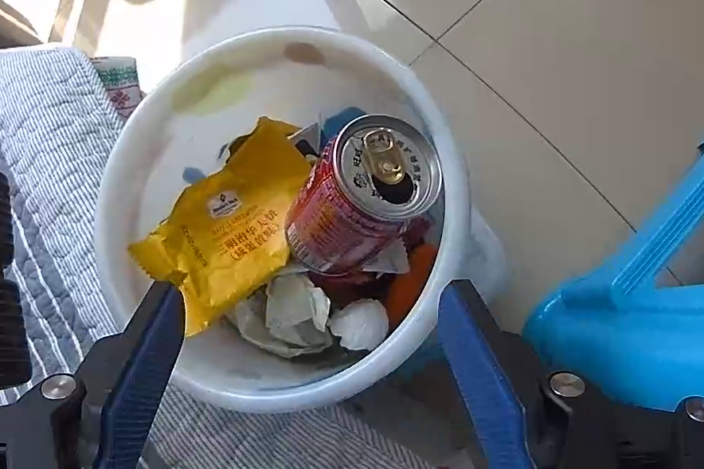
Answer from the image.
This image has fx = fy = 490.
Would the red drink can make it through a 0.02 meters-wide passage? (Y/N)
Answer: N
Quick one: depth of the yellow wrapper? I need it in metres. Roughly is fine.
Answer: 0.25 meters from the camera.
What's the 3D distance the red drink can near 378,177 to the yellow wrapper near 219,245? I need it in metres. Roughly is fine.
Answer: Roughly 0.10 meters.
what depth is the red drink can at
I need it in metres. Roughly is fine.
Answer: The camera is 0.20 meters from the red drink can.
